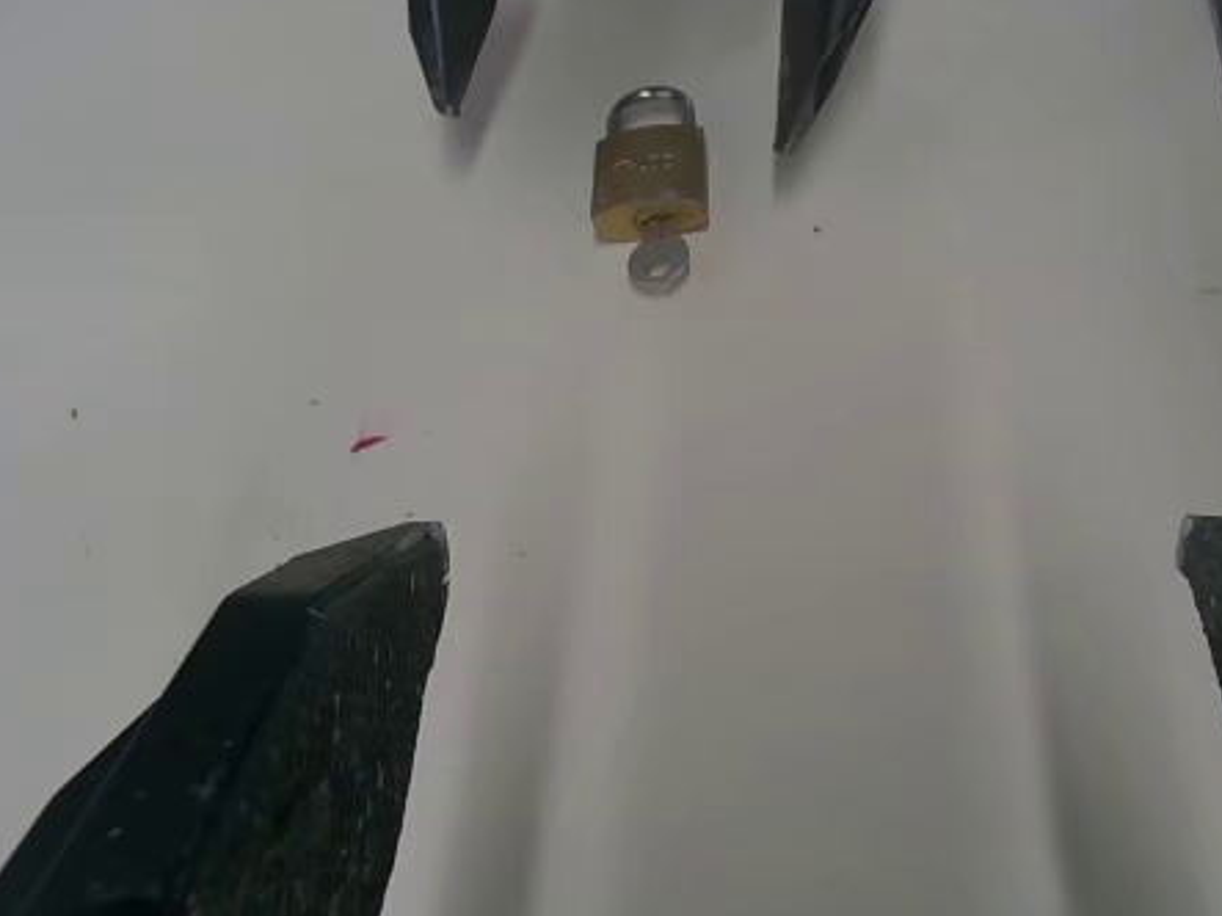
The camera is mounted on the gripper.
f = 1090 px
<question>the brass padlock how wide
Report lengths in inches.</question>
<answer>about 0.9 in</answer>
